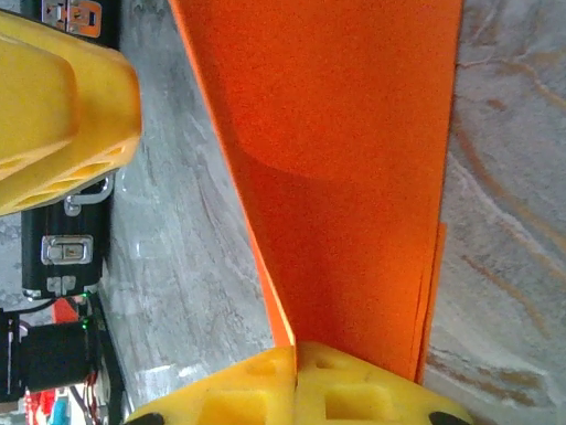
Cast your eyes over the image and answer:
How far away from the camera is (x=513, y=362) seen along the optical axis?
0.228ft

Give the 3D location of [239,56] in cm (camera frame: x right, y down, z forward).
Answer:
(-1.1, -3.9, 10.7)

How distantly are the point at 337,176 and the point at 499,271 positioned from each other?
3.8 cm

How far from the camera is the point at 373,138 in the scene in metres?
0.090

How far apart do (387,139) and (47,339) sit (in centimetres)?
42.5

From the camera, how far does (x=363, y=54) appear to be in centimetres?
9.0

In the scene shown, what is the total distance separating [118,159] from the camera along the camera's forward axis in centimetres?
11.7

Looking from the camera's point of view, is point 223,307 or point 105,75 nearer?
point 105,75

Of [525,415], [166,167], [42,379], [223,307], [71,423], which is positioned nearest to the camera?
[525,415]

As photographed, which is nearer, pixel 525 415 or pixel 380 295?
pixel 525 415

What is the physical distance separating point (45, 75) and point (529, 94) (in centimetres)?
8.2

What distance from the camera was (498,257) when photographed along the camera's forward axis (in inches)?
2.82

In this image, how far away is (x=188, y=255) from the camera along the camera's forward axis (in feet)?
0.695

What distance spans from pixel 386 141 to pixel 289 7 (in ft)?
0.133

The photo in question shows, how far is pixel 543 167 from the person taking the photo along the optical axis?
0.212 ft

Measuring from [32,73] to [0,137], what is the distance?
0.013 metres

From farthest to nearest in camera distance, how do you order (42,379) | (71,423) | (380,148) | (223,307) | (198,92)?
1. (71,423)
2. (42,379)
3. (198,92)
4. (223,307)
5. (380,148)

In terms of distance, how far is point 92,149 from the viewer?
10.2 centimetres

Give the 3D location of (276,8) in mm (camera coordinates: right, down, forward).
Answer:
(-2, -49, 101)

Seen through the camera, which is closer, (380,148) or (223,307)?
(380,148)

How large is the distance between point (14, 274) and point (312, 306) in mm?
727

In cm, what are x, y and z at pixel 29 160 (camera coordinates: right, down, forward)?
(-4.8, -1.0, 8.2)

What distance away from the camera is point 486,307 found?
2.91 inches
